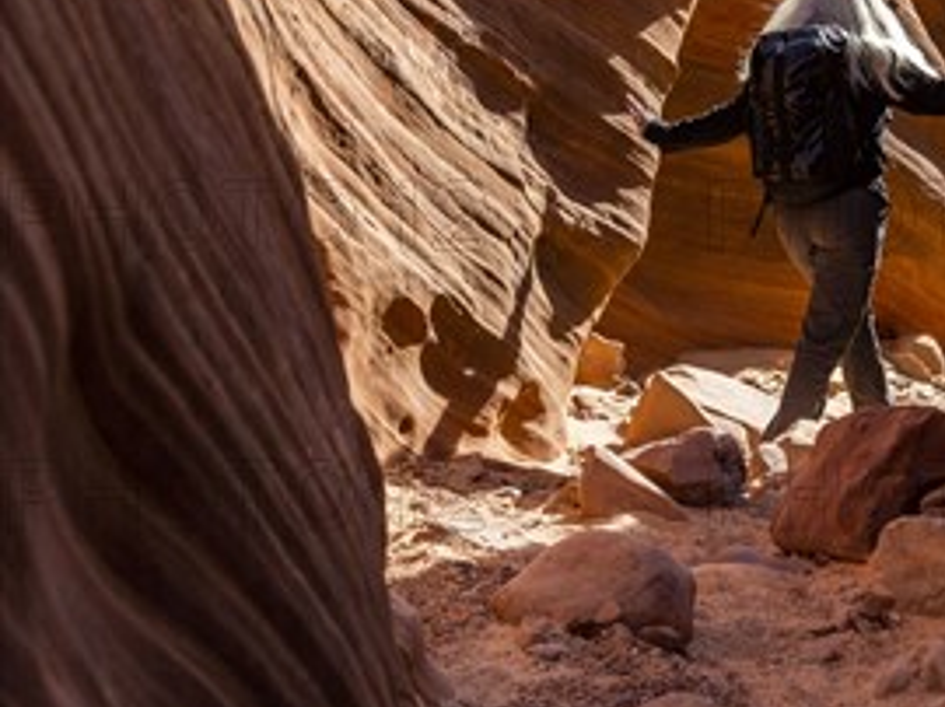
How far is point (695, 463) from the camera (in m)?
6.672
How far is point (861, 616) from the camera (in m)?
5.512
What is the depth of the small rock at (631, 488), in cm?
652.0
